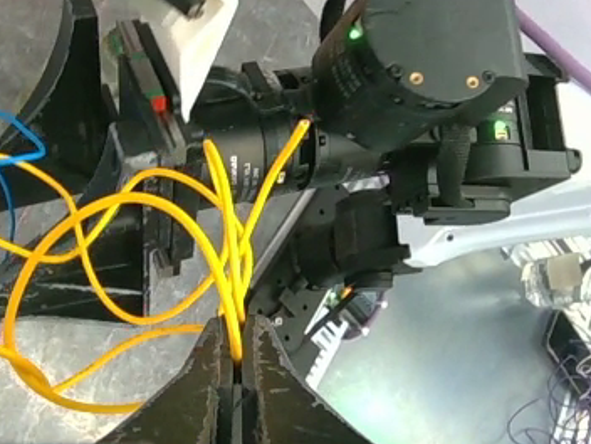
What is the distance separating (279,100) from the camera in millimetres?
282

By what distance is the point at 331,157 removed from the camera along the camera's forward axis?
29.3 centimetres

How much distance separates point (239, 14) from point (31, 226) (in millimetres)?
340

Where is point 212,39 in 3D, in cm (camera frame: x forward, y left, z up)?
(22.6, 2.9, 6.2)

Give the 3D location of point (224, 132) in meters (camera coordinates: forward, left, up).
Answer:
(0.271, 0.030, 0.037)

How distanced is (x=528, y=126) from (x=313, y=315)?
0.394 metres

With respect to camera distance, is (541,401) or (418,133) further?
(541,401)

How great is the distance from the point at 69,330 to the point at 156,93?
34.2cm

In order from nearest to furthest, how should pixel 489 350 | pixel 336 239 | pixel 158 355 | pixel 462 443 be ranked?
1. pixel 158 355
2. pixel 336 239
3. pixel 462 443
4. pixel 489 350

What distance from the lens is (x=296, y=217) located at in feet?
2.311

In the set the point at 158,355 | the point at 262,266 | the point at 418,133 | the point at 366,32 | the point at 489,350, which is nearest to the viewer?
the point at 366,32

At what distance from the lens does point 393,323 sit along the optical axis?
0.761m

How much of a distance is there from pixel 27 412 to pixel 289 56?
0.468m

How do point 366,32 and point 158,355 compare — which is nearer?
point 366,32

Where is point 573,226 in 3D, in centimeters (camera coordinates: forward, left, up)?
(50.6, -20.6, -0.3)

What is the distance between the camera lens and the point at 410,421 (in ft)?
2.436

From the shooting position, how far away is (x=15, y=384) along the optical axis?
0.488m

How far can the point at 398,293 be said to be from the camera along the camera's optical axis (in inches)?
30.51

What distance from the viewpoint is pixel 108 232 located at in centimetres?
25.2

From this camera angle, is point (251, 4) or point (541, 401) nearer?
point (251, 4)

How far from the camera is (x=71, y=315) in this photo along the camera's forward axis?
278 mm

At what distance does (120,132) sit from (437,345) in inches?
25.47

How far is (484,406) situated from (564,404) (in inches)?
7.16
